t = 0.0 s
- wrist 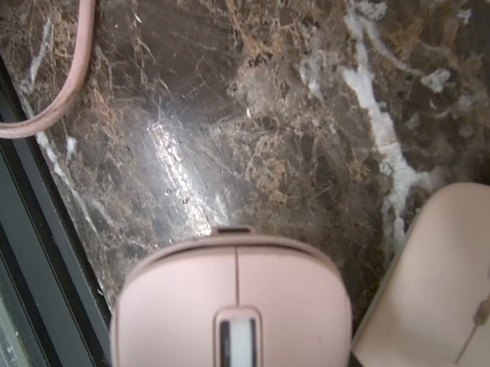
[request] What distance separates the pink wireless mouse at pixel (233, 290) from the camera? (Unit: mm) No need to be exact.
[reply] Its depth is about 66 millimetres.
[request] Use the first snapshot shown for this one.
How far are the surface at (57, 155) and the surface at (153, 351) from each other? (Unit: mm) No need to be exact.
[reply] They're about 136 millimetres apart.
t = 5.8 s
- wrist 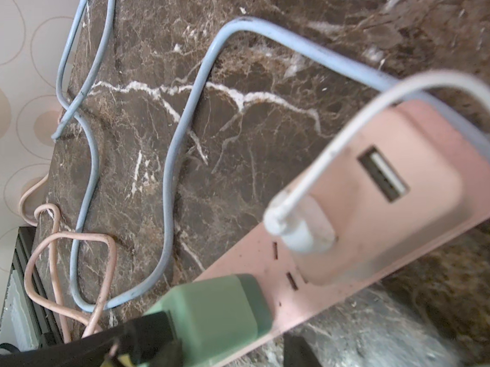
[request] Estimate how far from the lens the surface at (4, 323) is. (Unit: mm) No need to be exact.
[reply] I'd say 506 millimetres.
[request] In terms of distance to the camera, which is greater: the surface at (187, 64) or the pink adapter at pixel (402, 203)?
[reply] It would be the surface at (187, 64).
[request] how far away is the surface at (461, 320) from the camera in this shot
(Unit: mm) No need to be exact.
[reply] It's 111 millimetres away.
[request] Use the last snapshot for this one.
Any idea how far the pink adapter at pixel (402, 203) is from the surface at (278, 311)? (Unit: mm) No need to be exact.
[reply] Best guess: 85 millimetres.
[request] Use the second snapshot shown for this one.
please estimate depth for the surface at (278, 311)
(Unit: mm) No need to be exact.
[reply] 129 millimetres from the camera.
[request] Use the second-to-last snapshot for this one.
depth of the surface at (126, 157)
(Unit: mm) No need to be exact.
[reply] 150 millimetres, roughly.
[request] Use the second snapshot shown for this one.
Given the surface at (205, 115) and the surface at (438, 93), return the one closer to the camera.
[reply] The surface at (438, 93) is nearer the lens.
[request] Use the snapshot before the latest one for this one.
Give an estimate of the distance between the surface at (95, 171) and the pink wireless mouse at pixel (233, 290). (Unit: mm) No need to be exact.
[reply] That's roughly 122 millimetres.
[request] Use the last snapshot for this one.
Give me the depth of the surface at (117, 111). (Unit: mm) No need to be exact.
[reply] The depth is 294 millimetres.
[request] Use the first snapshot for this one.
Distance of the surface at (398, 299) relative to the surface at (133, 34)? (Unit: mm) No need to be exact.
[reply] 167 millimetres
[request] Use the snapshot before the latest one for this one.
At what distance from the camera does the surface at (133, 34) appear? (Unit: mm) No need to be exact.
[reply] About 146 millimetres.
